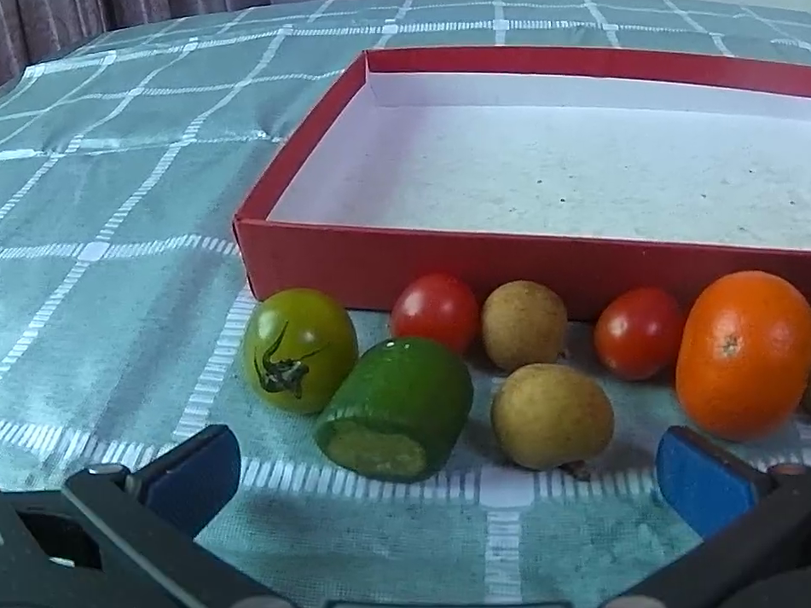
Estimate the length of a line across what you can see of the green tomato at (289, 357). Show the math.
Physical size ≈ 3.4 cm
Endpoints: (260, 398), (333, 299)
Size in the image = sqrt((333 - 260)^2 + (398 - 299)^2) = 123 px
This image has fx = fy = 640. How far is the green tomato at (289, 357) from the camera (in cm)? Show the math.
Depth = focal length * physical size / size in the image = 640 * 3.4 / 123 = 17.7 cm
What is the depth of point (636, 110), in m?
0.339
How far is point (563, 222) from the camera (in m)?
0.248
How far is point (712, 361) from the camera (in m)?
0.147
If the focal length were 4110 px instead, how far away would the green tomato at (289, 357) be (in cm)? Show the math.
Depth = focal length * physical size / size in the image = 4110 * 3.4 / 123 = 113.6 cm
